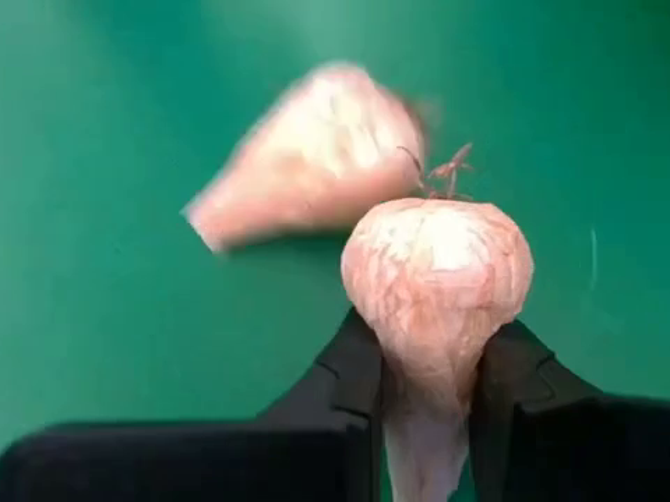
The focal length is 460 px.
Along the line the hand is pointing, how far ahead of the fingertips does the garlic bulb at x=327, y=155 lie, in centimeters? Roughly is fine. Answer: 2 centimeters from the fingertips.
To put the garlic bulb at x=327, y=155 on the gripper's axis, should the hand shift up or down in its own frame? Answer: Move the gripper up.
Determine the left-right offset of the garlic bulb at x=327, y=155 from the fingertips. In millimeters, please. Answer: Approximately 18 millimeters left.
